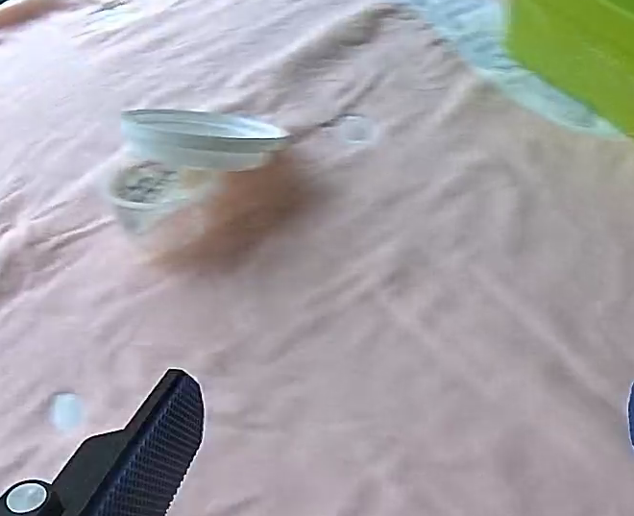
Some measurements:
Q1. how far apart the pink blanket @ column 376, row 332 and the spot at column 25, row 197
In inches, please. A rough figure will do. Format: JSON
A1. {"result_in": 9}

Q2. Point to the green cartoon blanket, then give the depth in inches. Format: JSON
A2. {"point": null, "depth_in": null}

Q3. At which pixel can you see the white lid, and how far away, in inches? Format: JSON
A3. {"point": [206, 130], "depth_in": 12}

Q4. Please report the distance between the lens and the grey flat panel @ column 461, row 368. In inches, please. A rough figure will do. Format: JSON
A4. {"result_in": null}

